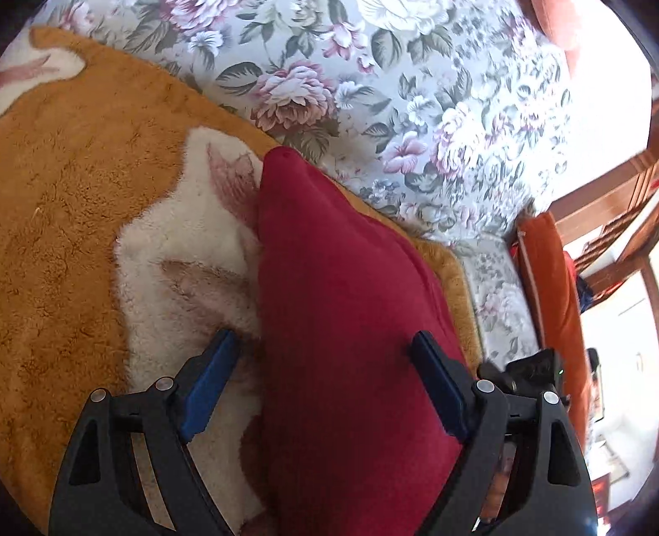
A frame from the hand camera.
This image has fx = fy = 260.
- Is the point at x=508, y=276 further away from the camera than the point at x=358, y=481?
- yes
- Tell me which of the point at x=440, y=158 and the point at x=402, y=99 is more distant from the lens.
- My answer is the point at x=440, y=158.
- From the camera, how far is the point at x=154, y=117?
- It's roughly 129 mm from the lens.
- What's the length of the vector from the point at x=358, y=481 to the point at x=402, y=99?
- Estimated: 336 mm.
